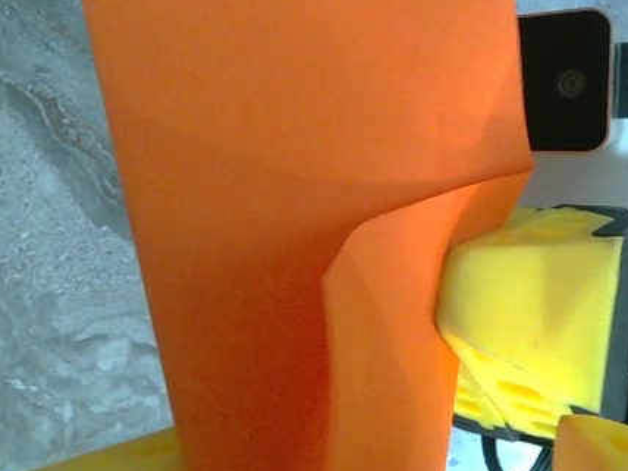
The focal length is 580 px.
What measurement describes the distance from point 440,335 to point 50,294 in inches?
8.71

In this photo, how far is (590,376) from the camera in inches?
3.99

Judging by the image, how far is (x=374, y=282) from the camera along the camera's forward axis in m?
0.089

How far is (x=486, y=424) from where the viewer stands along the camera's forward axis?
0.140 meters

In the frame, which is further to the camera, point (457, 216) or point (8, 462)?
point (8, 462)

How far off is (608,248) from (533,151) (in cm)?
7.9

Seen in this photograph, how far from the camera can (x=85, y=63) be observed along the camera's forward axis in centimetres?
29.8

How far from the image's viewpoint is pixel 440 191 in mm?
102

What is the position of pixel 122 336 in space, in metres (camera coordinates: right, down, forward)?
(-0.099, 0.053, 0.314)

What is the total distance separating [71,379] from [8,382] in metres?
0.034

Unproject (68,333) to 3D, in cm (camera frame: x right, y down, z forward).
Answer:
(-11.3, 4.6, 28.2)

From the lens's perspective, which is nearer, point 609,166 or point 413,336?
point 413,336

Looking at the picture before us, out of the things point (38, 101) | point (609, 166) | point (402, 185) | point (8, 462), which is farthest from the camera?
point (38, 101)

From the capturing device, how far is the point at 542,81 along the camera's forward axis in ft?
0.555

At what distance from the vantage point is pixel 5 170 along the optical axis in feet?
0.838

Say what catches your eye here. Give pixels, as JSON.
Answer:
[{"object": "paper", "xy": [302, 173]}]

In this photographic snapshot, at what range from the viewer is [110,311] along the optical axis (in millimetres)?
308
